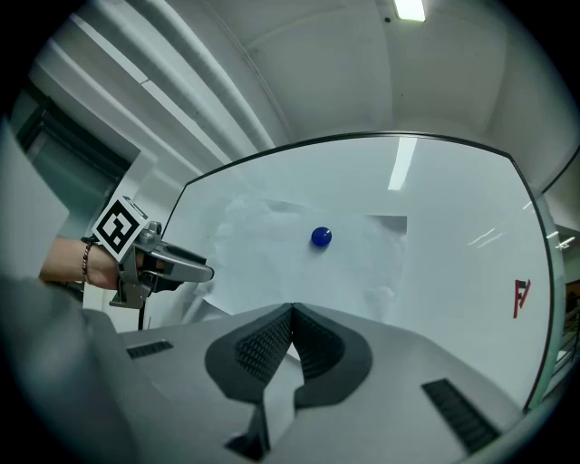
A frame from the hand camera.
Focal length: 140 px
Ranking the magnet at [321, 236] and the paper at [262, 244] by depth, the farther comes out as the paper.
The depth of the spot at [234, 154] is 71.5 cm.
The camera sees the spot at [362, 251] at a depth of 16.6 cm.
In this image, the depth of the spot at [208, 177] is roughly 46.1 cm.
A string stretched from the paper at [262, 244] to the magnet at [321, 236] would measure 10.4 cm.
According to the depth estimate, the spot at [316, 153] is 27.2 cm from the camera.
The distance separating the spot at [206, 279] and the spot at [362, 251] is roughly 24.8 cm.
